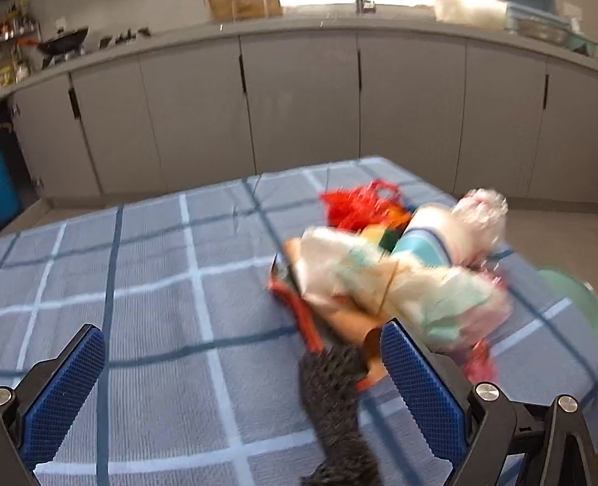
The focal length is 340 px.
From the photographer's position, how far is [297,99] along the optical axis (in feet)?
3.89

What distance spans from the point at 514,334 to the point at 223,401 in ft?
0.90

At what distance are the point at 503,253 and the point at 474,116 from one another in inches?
40.19

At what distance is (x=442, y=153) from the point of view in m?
1.26

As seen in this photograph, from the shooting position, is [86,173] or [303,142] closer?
[303,142]

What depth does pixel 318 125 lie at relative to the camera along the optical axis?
1.24 meters

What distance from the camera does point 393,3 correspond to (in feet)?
4.46

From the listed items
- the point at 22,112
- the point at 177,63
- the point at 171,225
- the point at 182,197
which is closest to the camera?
the point at 171,225

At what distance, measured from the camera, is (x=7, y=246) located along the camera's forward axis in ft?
1.37

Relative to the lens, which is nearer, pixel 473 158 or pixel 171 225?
pixel 171 225

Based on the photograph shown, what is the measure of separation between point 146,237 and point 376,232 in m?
0.30

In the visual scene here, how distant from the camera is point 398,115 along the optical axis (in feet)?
3.90

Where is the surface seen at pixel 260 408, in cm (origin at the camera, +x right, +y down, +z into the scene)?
(-2.6, 12.7, 23.7)

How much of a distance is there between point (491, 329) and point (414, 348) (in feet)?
0.52

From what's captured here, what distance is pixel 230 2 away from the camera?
1305 millimetres

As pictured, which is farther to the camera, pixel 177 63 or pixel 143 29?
pixel 143 29

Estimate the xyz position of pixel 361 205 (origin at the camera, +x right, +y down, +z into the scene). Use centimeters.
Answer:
(7.7, -4.6, 41.3)

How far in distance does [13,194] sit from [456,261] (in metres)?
2.01

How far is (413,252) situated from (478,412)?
20.8cm

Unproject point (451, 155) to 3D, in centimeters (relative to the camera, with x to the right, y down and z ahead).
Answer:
(63.6, -34.4, 125.8)

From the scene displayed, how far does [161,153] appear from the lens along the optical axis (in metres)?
1.35

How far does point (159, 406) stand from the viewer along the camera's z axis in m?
0.23

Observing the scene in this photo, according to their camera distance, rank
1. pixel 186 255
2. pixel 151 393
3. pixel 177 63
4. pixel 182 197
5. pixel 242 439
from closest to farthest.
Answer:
pixel 242 439 < pixel 151 393 < pixel 186 255 < pixel 182 197 < pixel 177 63
